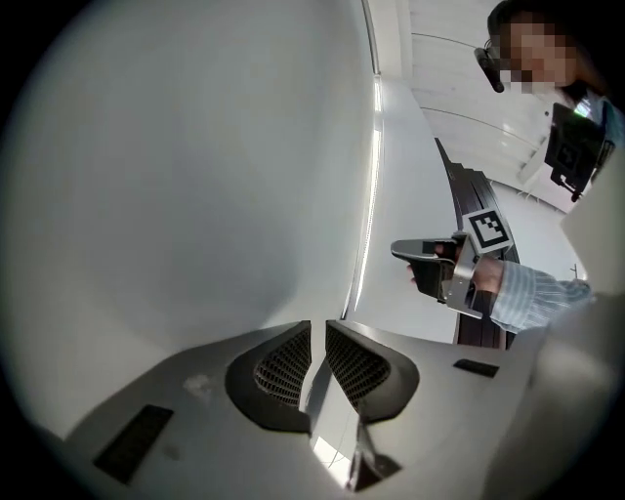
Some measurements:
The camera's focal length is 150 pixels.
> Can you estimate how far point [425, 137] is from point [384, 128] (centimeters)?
My estimate is 16.0 centimeters.
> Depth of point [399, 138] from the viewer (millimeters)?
Approximately 413 millimeters.
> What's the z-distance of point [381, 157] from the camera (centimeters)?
About 40.8 centimeters from the camera.
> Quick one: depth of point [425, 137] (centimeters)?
It's about 38.4 centimeters away.
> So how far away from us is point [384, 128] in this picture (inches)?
Roughly 17.6 inches.
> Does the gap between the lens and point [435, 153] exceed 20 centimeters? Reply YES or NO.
YES
